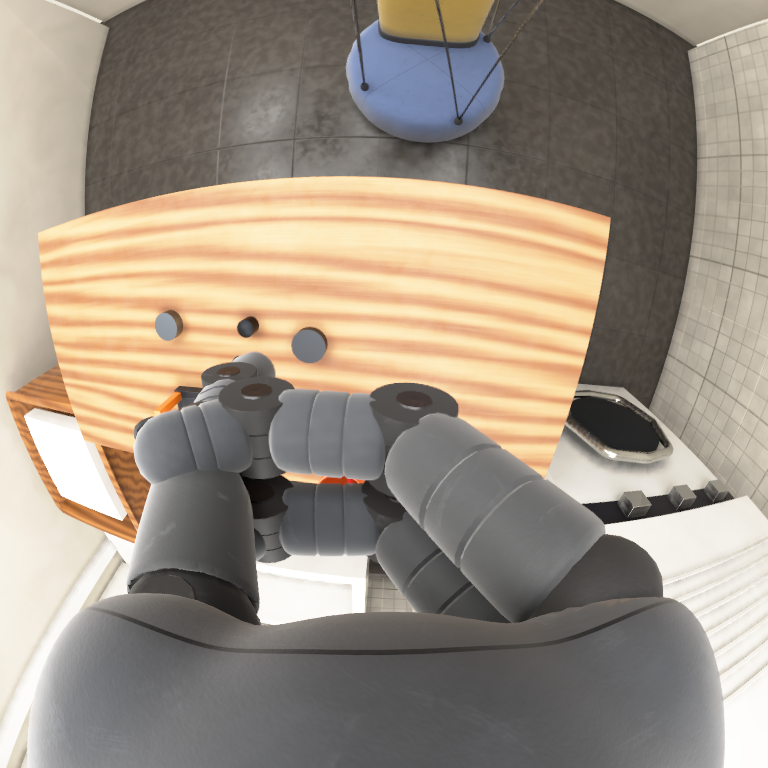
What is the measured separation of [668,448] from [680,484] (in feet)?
0.43

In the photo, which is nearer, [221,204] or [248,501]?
[248,501]

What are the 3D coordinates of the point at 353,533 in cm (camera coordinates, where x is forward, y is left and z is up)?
(8.9, 0.9, -4.2)

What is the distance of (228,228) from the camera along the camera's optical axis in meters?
0.49

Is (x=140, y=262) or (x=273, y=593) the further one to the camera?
(x=273, y=593)

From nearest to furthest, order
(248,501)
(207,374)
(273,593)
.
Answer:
(248,501), (207,374), (273,593)

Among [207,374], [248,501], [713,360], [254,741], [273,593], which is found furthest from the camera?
[273,593]

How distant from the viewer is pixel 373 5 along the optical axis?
744mm

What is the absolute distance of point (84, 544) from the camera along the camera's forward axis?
1212 millimetres

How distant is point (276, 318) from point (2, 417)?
147.6 cm

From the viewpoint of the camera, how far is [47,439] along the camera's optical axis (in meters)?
0.83

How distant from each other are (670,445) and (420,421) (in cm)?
124.9

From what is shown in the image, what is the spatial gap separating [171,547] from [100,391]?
2.920 ft

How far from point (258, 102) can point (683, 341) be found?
7.167 feet

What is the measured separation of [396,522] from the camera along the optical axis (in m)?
0.09

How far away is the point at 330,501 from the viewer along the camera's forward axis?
92 millimetres

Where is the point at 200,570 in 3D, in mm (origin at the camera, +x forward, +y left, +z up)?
(48, 33, -33)

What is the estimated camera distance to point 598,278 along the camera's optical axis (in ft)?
1.63

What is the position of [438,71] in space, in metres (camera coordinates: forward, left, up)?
(0.756, -0.176, 1.008)

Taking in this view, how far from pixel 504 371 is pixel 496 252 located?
21.0 cm

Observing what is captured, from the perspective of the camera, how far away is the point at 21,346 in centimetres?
87.3

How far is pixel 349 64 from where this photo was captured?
0.77 meters
